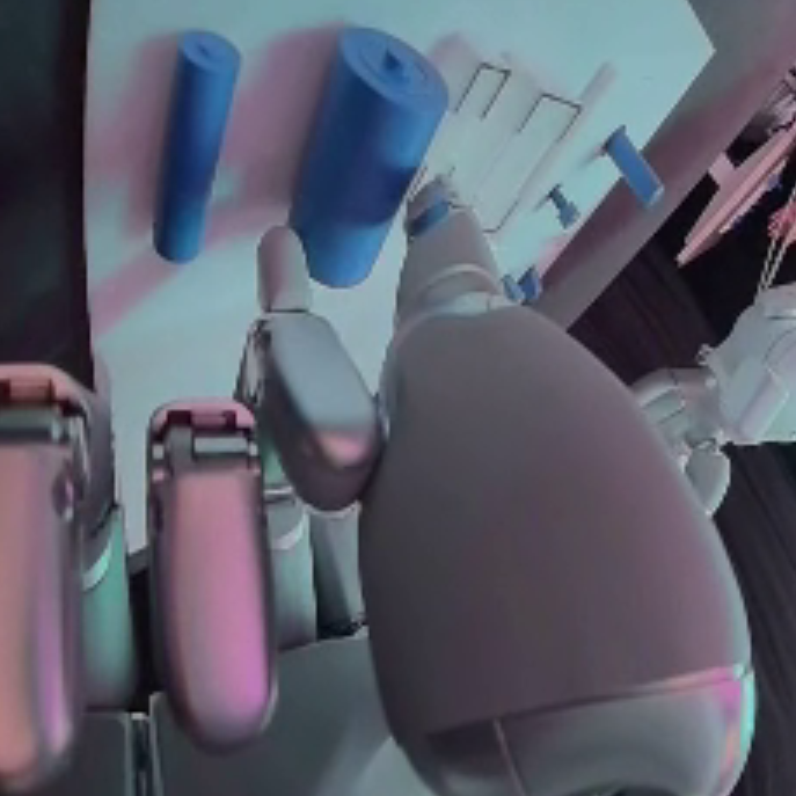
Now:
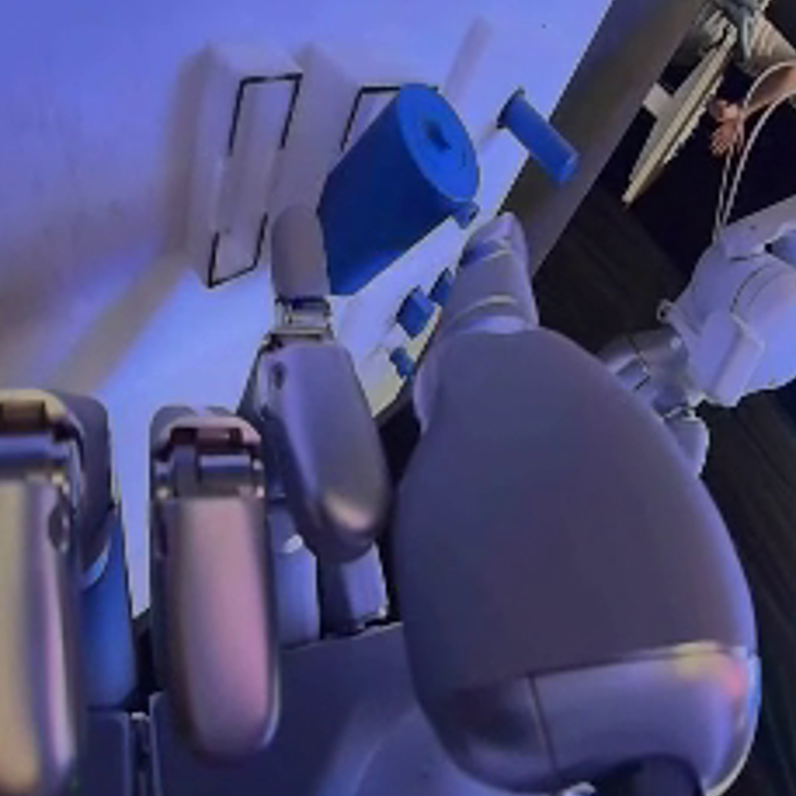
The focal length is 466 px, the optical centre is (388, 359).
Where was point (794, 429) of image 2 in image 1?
out of view
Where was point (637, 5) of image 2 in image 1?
[721, 76]
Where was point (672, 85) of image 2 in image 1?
[738, 157]
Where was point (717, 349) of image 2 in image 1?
[746, 391]
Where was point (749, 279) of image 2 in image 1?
[782, 337]
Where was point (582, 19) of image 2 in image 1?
[677, 78]
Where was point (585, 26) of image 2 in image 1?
[678, 85]
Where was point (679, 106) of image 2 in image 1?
[742, 179]
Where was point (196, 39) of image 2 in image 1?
[451, 21]
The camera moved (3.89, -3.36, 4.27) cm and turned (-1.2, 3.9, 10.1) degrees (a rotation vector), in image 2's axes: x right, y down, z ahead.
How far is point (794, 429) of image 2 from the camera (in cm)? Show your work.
Same point in image 1: out of view, so can't triangulate
Estimated depth ~ 207.1 cm
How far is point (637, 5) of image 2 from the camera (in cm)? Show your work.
Same point in image 1: (721, 76)
Lens distortion: too large to triangulate
Estimated depth ~ 30.4 cm
